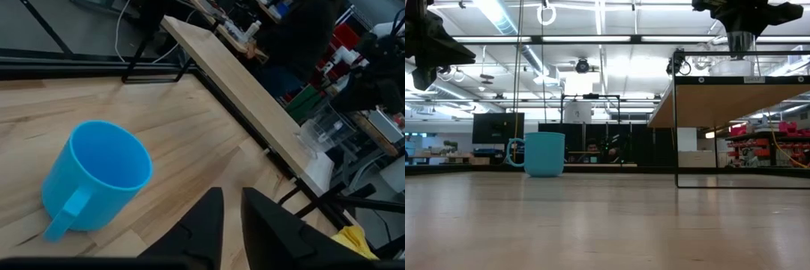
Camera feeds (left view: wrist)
will need to grip the mug at (95, 186), how wide is it -> 7.6 centimeters
Give me the longest visible dimension of the mug at (95, 186). -> 11.5 centimeters
